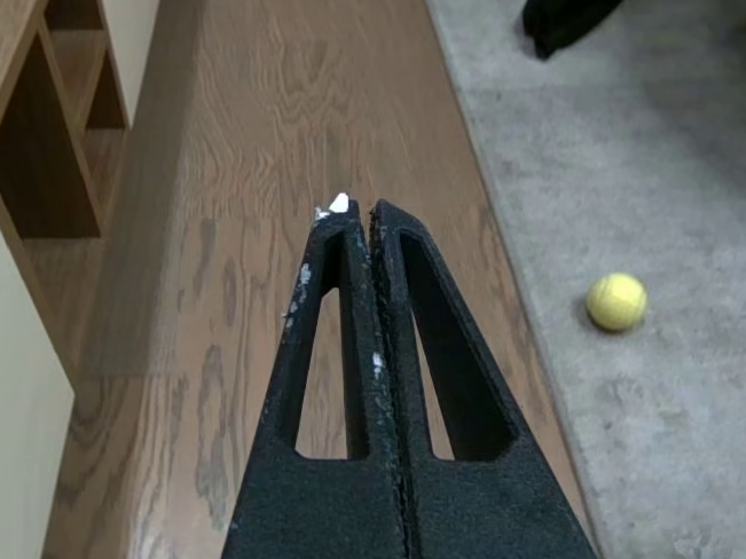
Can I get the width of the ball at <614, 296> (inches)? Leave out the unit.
2.6

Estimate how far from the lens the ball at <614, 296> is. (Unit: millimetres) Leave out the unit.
845

